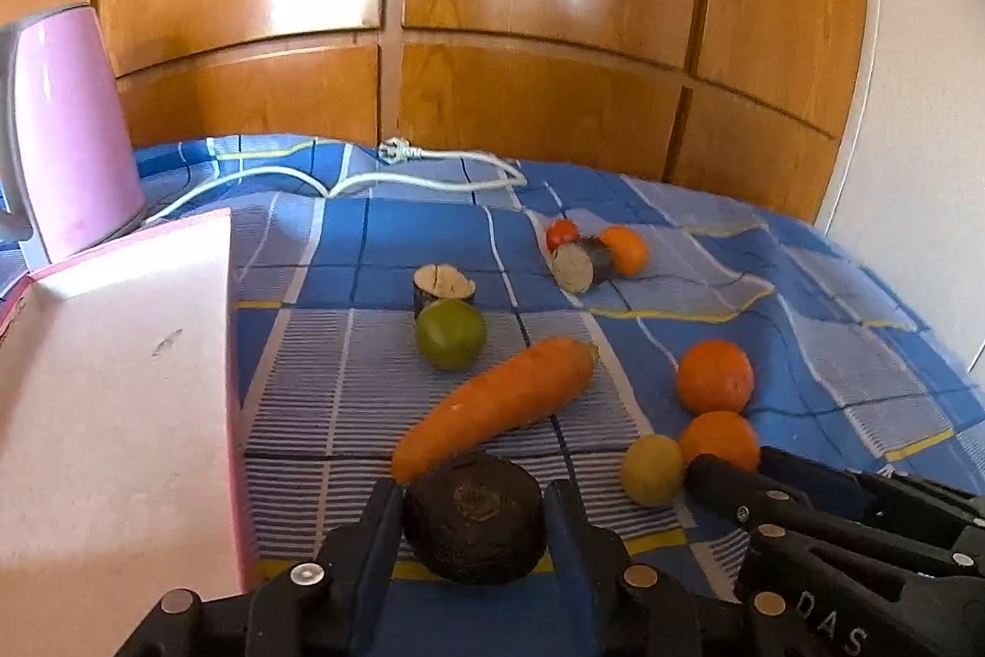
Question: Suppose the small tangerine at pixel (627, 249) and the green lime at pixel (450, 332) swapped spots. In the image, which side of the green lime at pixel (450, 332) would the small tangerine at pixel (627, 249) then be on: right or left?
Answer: left

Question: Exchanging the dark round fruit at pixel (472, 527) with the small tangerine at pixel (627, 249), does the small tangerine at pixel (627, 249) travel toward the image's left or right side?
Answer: left

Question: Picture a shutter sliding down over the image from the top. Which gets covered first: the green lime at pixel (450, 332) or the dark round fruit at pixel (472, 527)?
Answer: the green lime

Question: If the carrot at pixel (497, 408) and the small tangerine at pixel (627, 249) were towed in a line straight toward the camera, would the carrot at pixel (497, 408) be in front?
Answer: yes

